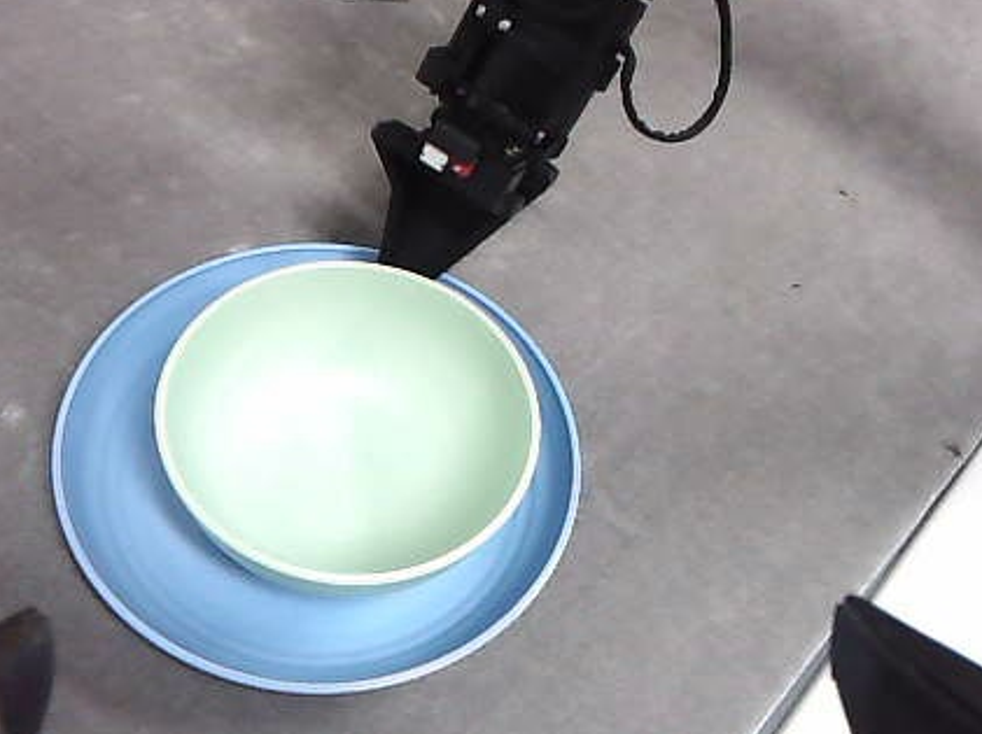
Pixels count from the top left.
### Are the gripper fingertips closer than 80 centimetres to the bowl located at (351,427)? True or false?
true

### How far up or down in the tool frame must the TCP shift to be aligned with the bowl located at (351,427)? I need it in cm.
Move 10.2 centimetres down.

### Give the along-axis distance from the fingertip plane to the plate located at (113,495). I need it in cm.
Still 25.9 centimetres.

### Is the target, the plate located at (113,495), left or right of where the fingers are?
Left!

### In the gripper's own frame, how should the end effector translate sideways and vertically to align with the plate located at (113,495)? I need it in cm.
Go 12.8 centimetres left and 11.3 centimetres down.

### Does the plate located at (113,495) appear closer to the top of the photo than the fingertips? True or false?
True.

